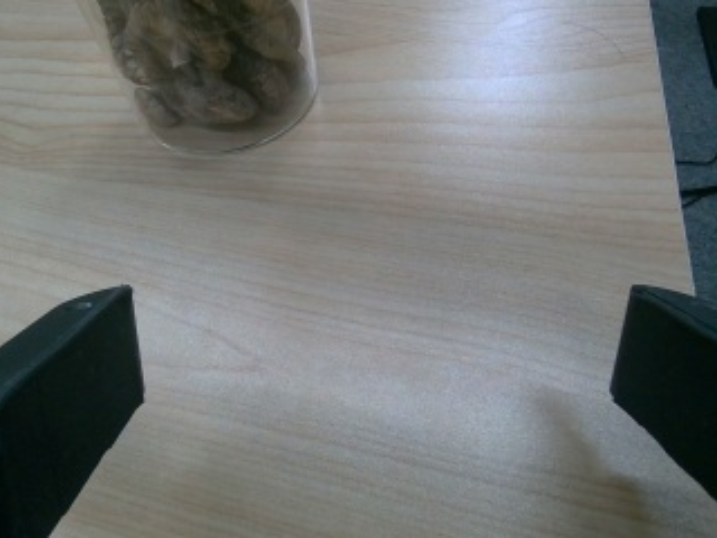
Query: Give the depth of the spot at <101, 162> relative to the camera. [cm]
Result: It's roughly 15.8cm from the lens.
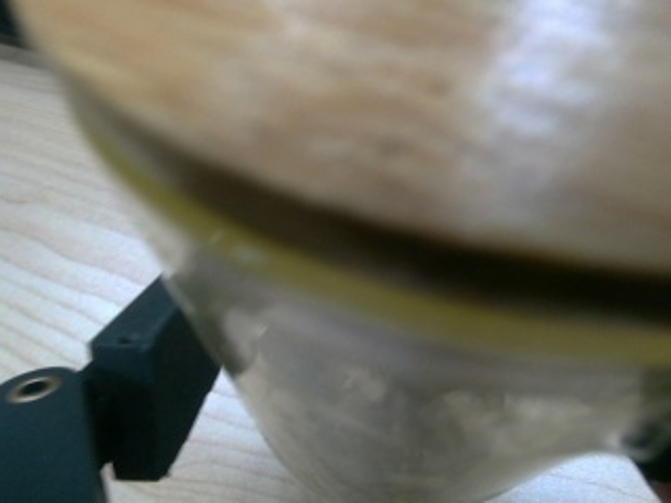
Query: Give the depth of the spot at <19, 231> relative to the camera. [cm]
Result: It's roughly 20.8cm from the lens.
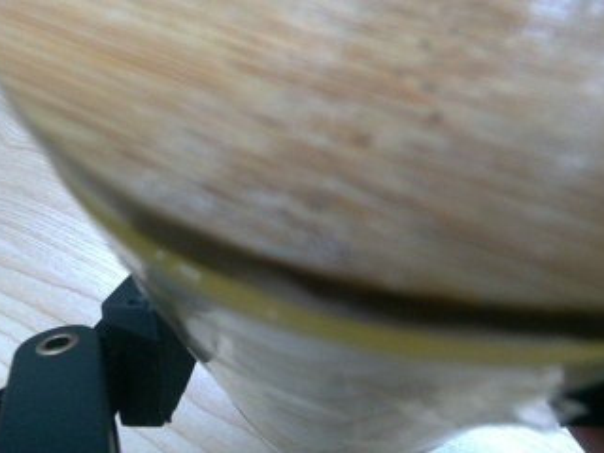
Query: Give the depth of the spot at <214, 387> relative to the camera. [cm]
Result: It's roughly 16.4cm from the lens.
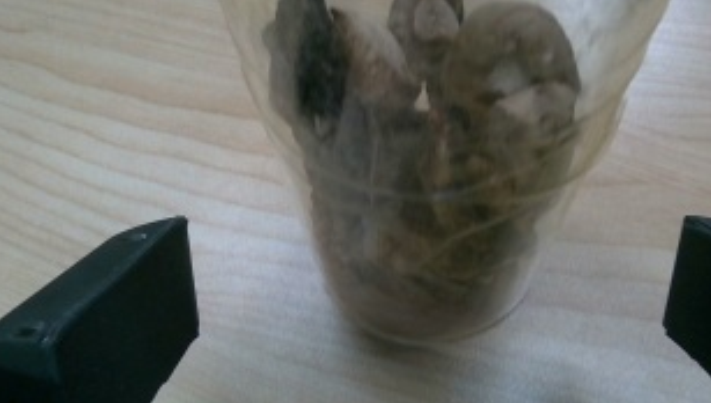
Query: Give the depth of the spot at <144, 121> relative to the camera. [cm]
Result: It's roughly 18.2cm from the lens.
